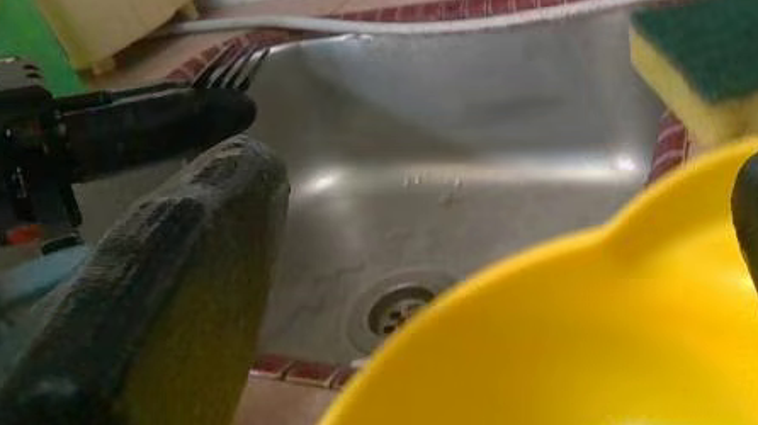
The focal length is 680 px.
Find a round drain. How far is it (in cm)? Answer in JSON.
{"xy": [395, 296], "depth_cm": 51.2}
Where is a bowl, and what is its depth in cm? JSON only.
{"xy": [599, 407], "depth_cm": 13.6}
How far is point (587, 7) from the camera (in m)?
0.45
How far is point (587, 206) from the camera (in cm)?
51.9
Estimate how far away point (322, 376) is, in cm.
22.5
